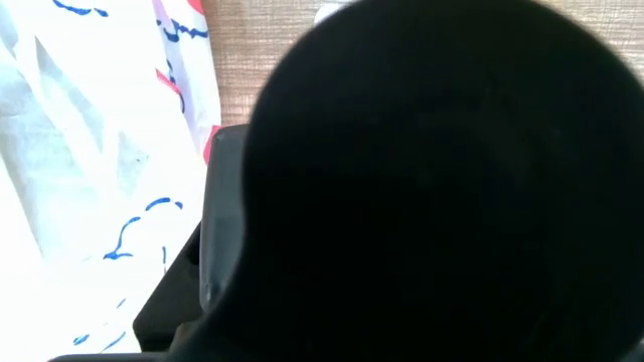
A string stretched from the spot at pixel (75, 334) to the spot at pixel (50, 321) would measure 2 cm.
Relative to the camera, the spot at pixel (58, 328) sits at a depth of 24 cm.
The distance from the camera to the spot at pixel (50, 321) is 24 cm.
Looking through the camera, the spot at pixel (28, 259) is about 23 cm away.
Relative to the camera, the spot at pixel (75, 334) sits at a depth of 24 cm.
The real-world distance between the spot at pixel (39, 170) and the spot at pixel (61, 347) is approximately 13 cm.
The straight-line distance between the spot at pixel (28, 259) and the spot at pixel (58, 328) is 5 cm.
